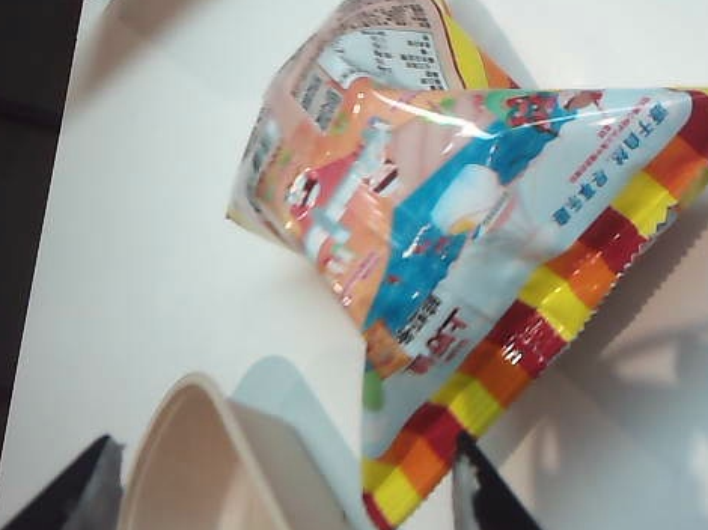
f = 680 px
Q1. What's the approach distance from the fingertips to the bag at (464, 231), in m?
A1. Around 0.073 meters forward.

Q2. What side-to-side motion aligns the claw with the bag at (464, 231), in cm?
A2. Estimate: 3.4 centimeters to the right.

